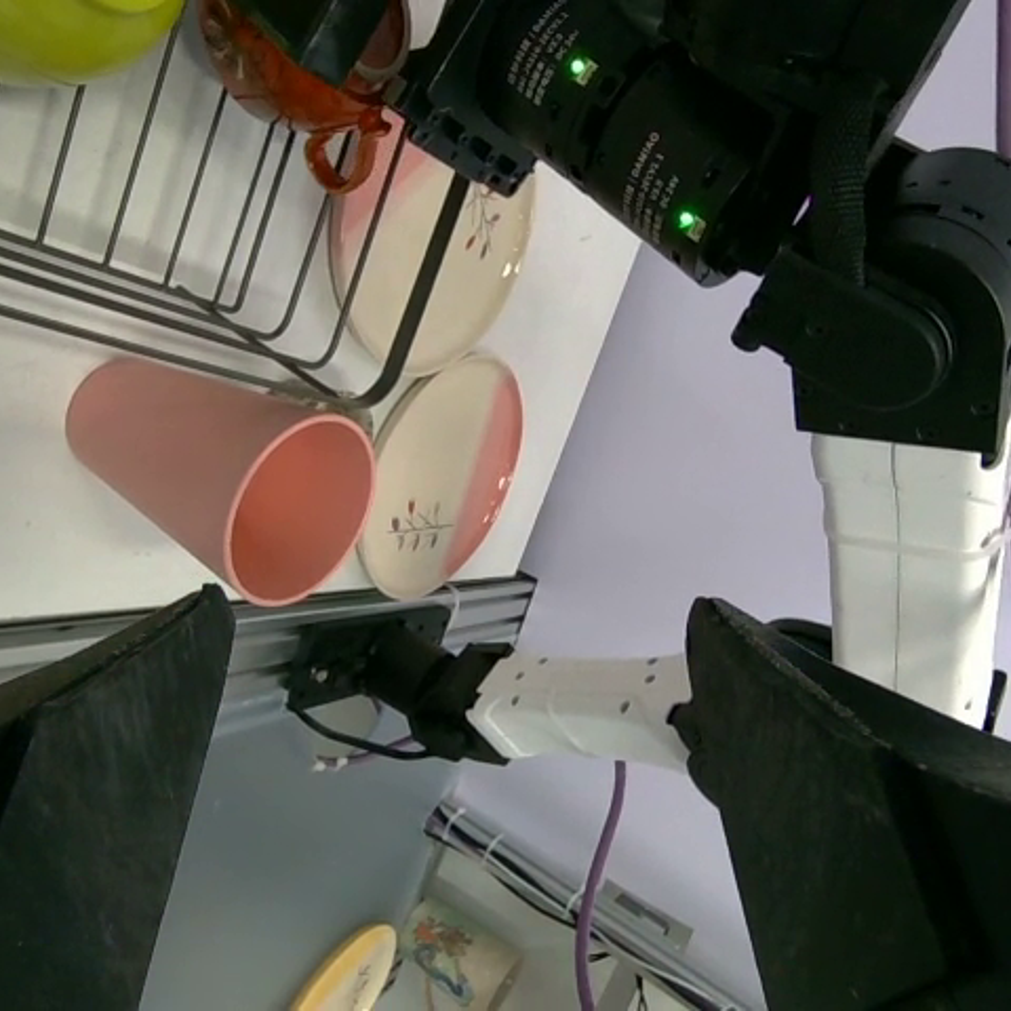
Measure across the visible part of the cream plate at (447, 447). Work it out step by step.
Physical size ~ 20.9 cm
Edges: (402, 600), (477, 356)
Apparent size = sqrt((477 - 402)**2 + (600 - 356)**2) = 255 px
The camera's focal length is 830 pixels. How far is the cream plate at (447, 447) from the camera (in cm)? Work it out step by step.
Distance from the camera = focal length * physical size / apparent size = 830 * 20.9 / 255 = 68.0 cm
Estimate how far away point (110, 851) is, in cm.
10.3
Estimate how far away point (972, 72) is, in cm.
75.0
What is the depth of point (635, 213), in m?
0.25
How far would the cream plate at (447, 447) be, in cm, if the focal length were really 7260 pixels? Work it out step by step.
Distance from the camera = focal length * physical size / apparent size = 7260 * 20.9 / 255 = 595.0 cm
